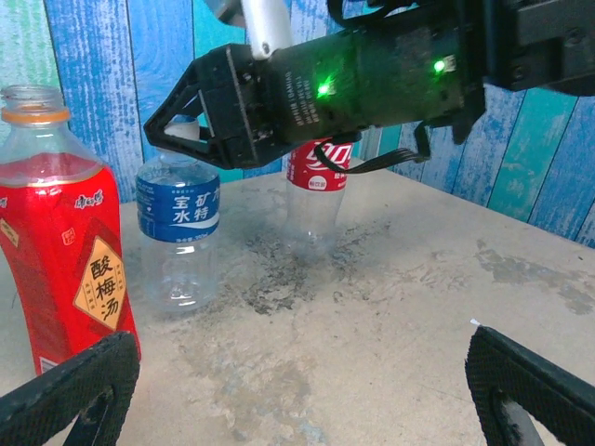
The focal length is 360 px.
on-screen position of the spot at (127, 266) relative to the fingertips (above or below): above
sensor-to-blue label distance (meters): 0.29
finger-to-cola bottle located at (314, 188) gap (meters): 0.31
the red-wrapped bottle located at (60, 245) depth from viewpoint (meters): 0.20
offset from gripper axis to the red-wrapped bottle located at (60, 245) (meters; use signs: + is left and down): [+0.14, +0.03]
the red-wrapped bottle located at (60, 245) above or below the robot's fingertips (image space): above
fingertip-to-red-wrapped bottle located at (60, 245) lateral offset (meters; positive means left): +0.14
